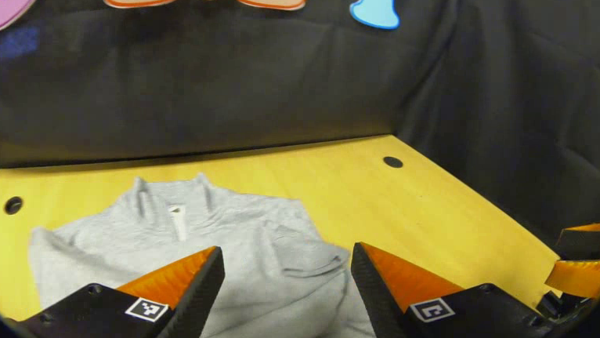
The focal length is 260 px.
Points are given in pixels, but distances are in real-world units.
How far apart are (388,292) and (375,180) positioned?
41.7 centimetres

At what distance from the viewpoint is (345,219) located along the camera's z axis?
15.18 inches

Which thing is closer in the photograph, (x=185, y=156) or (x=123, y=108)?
(x=123, y=108)

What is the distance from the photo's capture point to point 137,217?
11.46 inches

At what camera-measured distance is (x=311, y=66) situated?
1.422 ft

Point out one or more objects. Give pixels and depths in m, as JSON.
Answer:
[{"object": "yellow wooden table", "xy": [463, 224], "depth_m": 0.397}, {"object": "grey zip-neck sweatshirt", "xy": [251, 295], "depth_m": 0.238}]

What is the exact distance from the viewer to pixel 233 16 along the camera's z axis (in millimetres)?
314

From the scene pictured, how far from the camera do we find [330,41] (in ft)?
1.368

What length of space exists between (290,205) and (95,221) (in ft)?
0.975

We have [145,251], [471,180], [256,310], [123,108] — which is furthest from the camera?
[471,180]

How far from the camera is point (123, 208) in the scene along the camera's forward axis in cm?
29.1

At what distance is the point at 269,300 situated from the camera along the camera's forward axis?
23.3cm

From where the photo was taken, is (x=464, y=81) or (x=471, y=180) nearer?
(x=464, y=81)

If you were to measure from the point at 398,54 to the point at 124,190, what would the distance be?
658 mm

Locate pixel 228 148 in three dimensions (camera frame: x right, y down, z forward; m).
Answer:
(-0.140, -0.044, 0.474)

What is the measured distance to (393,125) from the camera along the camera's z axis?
657mm

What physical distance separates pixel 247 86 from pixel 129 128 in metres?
0.225

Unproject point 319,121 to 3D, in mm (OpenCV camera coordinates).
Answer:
(43, -115, 525)
